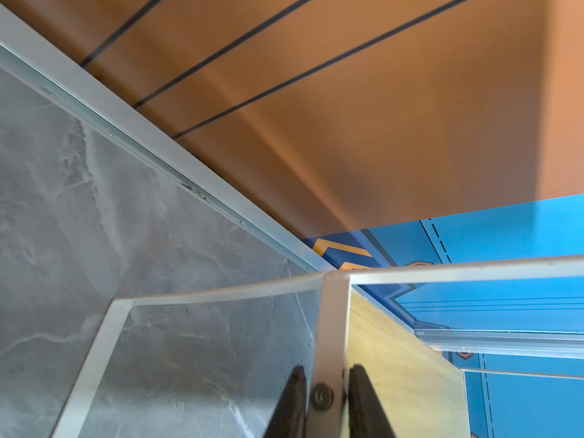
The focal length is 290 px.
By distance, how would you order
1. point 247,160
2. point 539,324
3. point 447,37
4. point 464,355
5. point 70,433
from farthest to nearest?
point 464,355 > point 539,324 > point 247,160 > point 70,433 > point 447,37

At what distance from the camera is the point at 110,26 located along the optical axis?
194 mm

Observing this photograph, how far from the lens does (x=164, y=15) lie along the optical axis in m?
0.180

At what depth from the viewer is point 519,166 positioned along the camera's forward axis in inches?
8.56

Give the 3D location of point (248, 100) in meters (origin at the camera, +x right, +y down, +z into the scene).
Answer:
(-0.031, -0.082, 0.221)

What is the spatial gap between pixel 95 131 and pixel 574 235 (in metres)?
0.447

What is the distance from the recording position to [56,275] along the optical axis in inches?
7.04

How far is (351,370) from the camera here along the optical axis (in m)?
0.089

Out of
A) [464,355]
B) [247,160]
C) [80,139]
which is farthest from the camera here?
[464,355]

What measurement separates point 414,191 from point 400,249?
13.5cm

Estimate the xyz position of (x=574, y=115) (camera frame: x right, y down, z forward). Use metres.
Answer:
(0.189, -0.065, 0.171)

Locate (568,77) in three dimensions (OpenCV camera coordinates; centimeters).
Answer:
(16.5, -7.9, 15.2)

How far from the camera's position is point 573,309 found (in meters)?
0.474

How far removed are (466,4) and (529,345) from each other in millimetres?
784

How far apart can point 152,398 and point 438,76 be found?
269mm

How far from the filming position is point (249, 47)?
7.28 inches

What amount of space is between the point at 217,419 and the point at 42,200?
0.616 ft

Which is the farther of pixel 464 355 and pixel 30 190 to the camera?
pixel 464 355

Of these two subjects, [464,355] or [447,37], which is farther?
[464,355]

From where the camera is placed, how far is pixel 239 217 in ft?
0.982

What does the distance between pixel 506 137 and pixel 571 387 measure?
0.742 metres

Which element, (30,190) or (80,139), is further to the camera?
(80,139)

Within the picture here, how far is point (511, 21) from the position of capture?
0.138 metres
